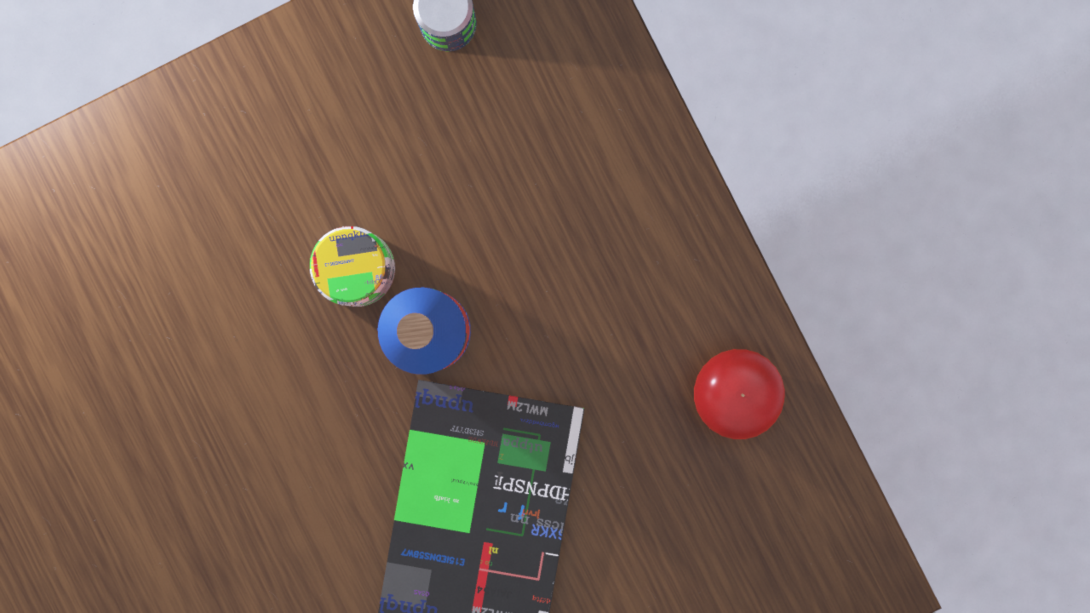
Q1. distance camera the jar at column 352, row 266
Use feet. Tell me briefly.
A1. Depth: 7.7 ft.

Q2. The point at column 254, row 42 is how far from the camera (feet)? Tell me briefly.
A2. Around 8.1 ft.

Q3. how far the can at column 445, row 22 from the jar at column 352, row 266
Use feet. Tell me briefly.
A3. 0.8 ft

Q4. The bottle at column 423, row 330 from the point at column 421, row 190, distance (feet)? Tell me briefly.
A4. It's about 1.1 ft.

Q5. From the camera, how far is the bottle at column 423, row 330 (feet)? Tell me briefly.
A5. I'd estimate 7.1 ft.

